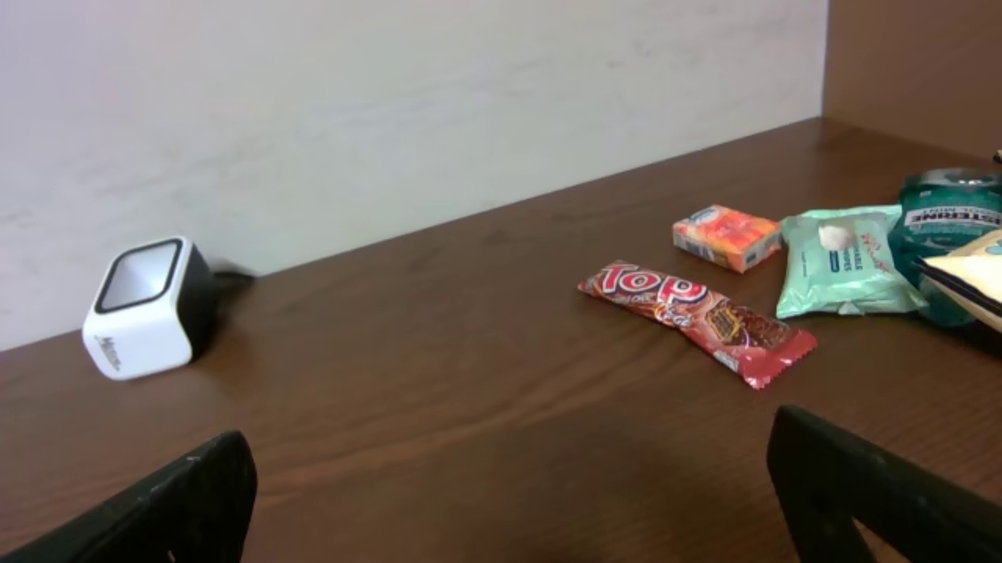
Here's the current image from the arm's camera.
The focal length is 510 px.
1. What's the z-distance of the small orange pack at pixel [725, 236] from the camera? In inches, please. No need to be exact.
16 in
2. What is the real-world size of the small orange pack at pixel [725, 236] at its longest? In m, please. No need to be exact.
0.08 m
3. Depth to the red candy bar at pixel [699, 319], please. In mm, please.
343 mm
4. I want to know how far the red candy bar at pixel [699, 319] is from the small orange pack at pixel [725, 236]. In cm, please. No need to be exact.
10 cm
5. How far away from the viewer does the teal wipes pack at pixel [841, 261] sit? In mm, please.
336 mm
